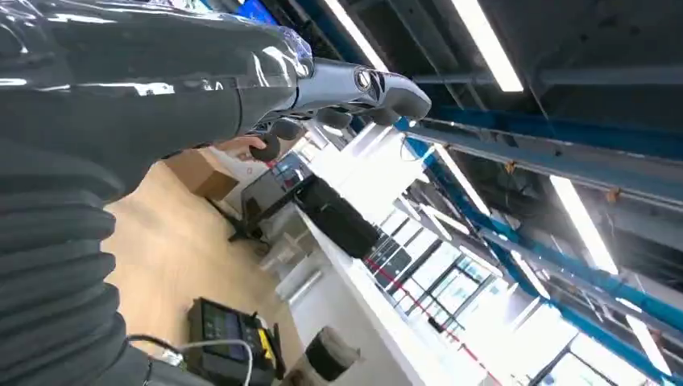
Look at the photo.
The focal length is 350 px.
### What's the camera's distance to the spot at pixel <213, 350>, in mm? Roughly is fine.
518 mm or so.

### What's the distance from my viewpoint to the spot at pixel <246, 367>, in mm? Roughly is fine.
The camera is 533 mm from the spot at pixel <246, 367>.

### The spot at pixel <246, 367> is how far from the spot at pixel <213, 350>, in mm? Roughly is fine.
Best guess: 59 mm.

